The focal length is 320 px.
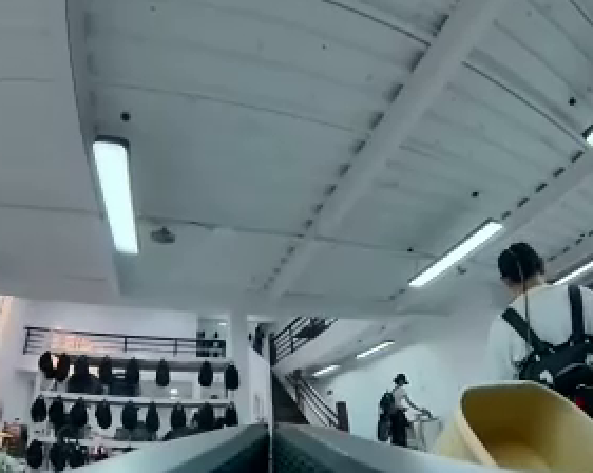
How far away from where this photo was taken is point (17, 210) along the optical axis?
235.7cm

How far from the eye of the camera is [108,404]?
2.505 m

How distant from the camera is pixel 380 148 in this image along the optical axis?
7.191ft

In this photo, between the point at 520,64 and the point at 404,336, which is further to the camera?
the point at 404,336

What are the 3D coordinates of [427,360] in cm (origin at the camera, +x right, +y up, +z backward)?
(239.4, -218.6, -532.3)

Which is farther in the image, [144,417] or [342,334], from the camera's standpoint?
[342,334]

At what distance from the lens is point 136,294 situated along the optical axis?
3838 mm

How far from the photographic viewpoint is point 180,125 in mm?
2042

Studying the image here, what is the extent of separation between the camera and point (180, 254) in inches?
133.58

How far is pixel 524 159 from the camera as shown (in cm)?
262.1

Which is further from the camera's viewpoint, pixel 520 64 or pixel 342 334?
pixel 342 334

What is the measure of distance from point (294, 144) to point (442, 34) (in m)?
1.197

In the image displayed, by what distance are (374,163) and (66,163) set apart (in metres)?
2.307

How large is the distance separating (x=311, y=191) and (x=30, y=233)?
9.312ft

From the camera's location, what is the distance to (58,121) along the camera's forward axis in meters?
1.789

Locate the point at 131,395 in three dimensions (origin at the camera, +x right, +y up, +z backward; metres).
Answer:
(-1.618, -1.558, -2.665)

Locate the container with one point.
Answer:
(534, 425)

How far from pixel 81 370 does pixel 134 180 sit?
1.951m
